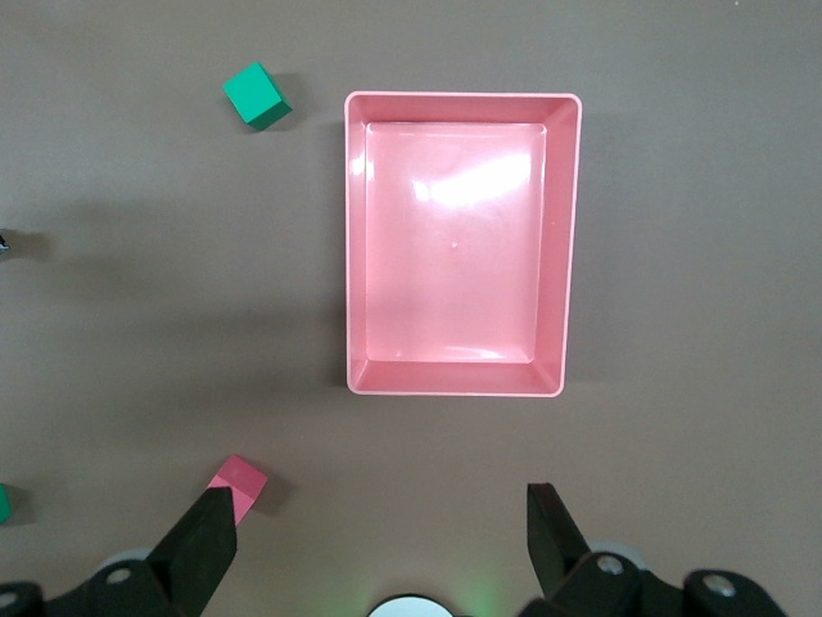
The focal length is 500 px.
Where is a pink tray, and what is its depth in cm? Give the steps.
Location: (456, 387)
Opposite edges: (459, 394), (463, 94)
Apparent size = √((463 − 459)² + (394 − 94)²) = 300 px
Actual size ≈ 32.3 cm
Depth = focal length × actual size / apparent size = 500 × 32.3 / 300 = 53.8 cm
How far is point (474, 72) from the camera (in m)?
0.584
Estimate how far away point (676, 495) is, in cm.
68.2
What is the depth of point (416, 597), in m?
0.712
